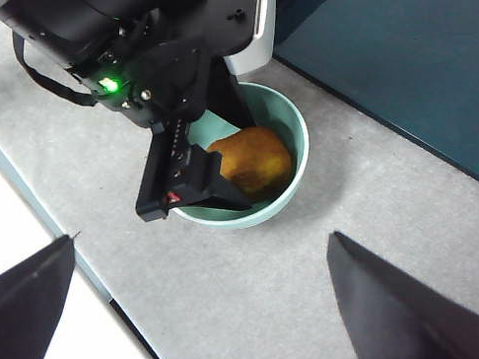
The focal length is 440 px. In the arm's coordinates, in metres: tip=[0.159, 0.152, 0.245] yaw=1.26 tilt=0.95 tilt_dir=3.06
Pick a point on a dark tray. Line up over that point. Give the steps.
Dark tray: pixel (410, 54)
Going straight down, the gripper lands at: (297, 346)
Offset right in the image ≈ 0.119 m
Offset up in the image ≈ 0.223 m
Image right, in the arm's axes = (cos(yaw), sin(yaw)) = (cos(1.26), sin(1.26)) = (0.306, 0.952)
Image up, in the arm's axes = (-sin(yaw), cos(yaw)) = (-0.952, 0.306)
Move = offset right × image right + offset up × image up = 0.119 × (0.306, 0.952) + 0.223 × (-0.952, 0.306) = (-0.176, 0.182) m
Goal = tip + move = (0.159, 0.152) + (-0.176, 0.182) = (-0.017, 0.334) m
Length of the move = √((-0.176)² + 0.182²) = 0.253 m
Lined up to begin with (within 0.02 m)? 0.253 ≥ 0.02, so no
